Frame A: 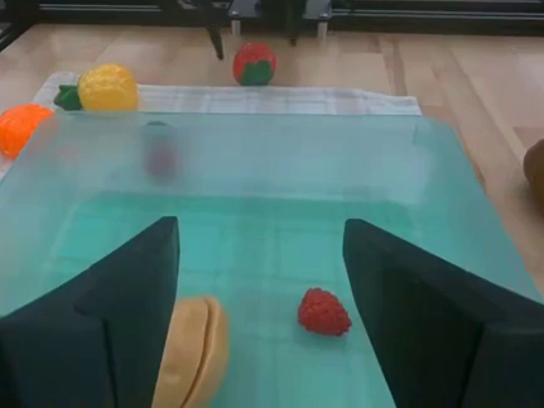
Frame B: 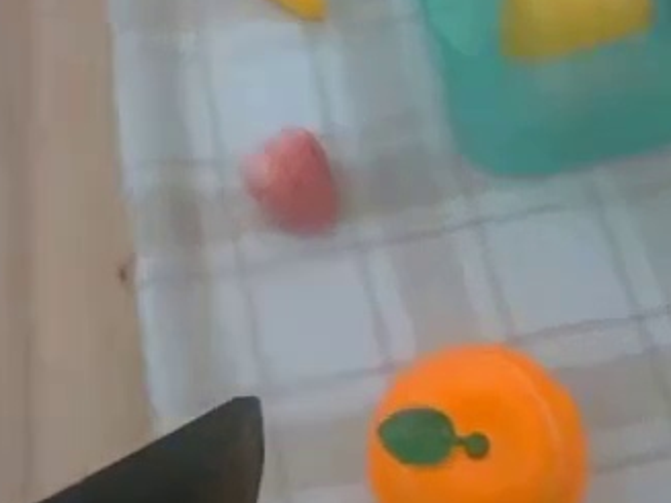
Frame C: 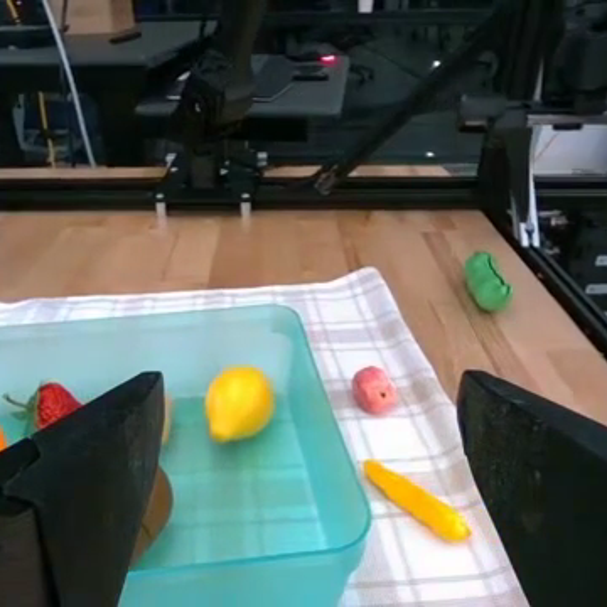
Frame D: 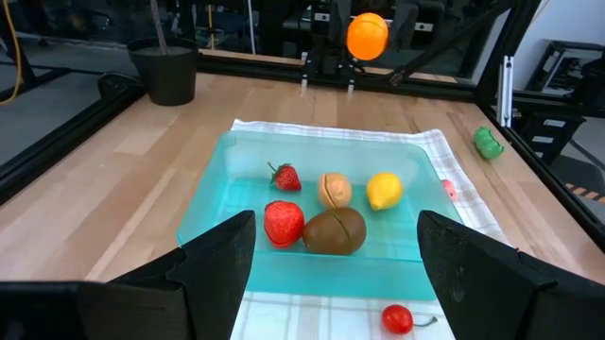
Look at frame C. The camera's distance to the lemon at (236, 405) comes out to thirty-three centimetres.
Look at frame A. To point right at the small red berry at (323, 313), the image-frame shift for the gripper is down.
